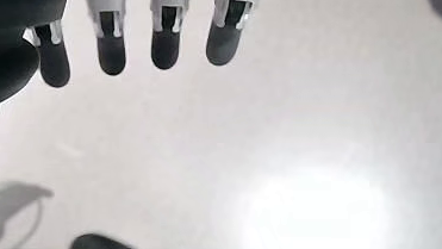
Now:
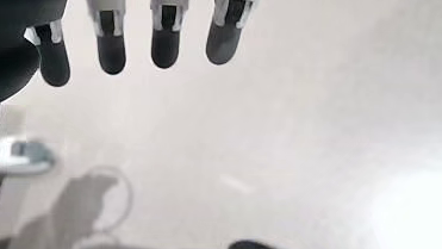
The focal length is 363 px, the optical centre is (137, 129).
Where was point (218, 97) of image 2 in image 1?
[77, 102]
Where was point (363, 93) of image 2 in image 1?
[206, 103]
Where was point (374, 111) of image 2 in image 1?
[214, 119]
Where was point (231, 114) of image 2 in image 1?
[89, 120]
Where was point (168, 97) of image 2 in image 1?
[26, 101]
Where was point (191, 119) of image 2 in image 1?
[48, 125]
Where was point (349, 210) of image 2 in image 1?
[191, 212]
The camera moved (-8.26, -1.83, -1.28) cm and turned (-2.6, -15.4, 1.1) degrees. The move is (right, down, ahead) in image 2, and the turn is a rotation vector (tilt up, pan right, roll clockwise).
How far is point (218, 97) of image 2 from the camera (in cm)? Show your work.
Match in image 1: (77, 102)
Lens distortion: small
Corrected for the turn = (77, 102) rotated by (2.6, 15.4, -1.1) degrees = (175, 86)
Shift in x = 175 - 218 = -43 px
Pixels from centre = 175 - 137 = 38 px
Depth = (focal length · move right - pixels from centre · move ahead) / shift = (363 · (-8.26) - 38 · (-1.28)) / (-43) = (-2998.38 - (-48.64)) / (-43) = -2949.74 / (-43) = 68.6 cm
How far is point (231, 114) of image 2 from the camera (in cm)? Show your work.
Match in image 1: (89, 120)
Lens distortion: small
Corrected for the turn = (89, 120) rotated by (2.6, 15.4, -1.1) degrees = (187, 103)
Shift in x = 187 - 231 = -44 px
Pixels from centre = 187 - 137 = 50 px
Depth = (focal length · move right - pixels from centre · move ahead) / shift = (363 · (-8.26) - 50 · (-1.28)) / (-44) = (-2998.38 - (-64)) / (-44) = -2934.38 / (-44) = 66.7 cm
